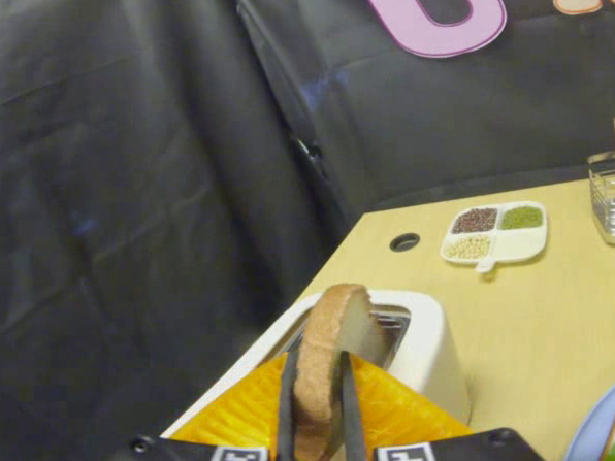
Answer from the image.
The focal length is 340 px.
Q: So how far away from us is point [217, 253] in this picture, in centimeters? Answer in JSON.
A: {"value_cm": 70.1}
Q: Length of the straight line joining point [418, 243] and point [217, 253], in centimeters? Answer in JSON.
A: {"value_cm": 40.9}
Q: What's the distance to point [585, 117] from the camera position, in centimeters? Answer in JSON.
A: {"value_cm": 49.2}
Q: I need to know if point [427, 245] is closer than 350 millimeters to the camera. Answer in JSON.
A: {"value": false}
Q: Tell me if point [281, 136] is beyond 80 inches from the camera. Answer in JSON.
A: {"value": false}
